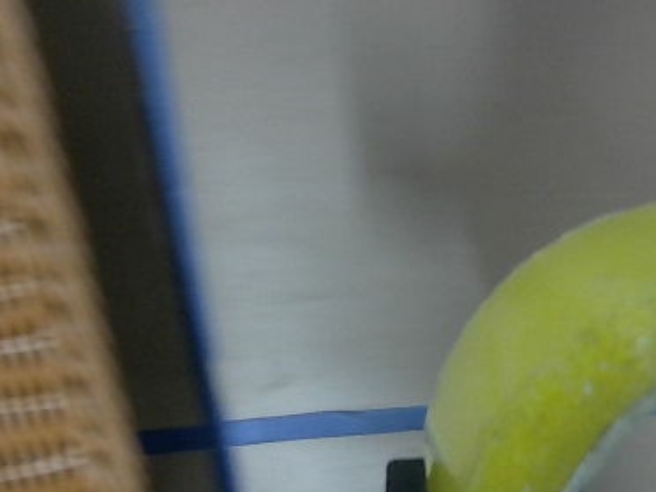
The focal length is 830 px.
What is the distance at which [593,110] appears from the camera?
27.4cm

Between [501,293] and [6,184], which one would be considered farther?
[6,184]

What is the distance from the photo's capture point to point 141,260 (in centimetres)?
29.4

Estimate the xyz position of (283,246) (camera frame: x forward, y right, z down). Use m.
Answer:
(0.290, -0.015, 0.000)

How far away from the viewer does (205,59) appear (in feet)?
0.91

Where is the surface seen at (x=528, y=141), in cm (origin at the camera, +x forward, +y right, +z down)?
(27.7, 6.8, -3.5)

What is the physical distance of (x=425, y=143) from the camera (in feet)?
0.92

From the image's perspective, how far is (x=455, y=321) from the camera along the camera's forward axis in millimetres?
292

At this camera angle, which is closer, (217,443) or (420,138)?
(420,138)

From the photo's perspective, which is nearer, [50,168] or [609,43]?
[50,168]

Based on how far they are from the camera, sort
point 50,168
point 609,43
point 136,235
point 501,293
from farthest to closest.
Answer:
1. point 136,235
2. point 609,43
3. point 50,168
4. point 501,293

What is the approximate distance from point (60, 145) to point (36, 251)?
0.210ft

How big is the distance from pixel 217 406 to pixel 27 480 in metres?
0.07

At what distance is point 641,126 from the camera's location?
10.78 inches

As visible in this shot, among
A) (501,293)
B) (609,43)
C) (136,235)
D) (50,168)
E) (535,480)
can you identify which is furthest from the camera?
(136,235)

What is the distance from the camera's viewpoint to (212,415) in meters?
0.30

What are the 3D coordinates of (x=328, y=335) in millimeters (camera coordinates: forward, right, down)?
(296, 0, 32)

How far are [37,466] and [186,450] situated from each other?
5.0 centimetres

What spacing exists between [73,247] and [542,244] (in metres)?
0.15

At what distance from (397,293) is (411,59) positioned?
0.262ft

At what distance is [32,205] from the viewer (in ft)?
0.76

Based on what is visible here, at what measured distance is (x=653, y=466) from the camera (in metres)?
0.30

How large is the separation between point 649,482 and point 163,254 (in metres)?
0.20
